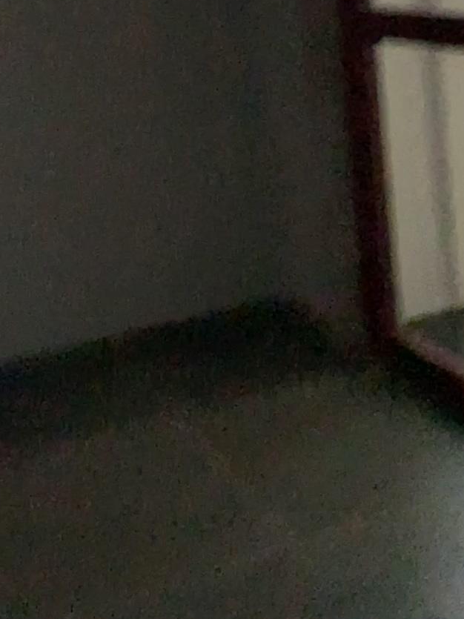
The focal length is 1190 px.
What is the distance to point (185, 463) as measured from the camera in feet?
10.7

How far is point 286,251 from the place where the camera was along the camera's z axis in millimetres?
4046

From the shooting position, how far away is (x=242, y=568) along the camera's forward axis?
2.72 m

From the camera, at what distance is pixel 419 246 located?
3.98 metres

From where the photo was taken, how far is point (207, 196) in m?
4.04

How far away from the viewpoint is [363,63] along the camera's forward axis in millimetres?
3488

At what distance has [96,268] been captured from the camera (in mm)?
3952

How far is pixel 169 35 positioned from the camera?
3828mm

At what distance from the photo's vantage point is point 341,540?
278 cm
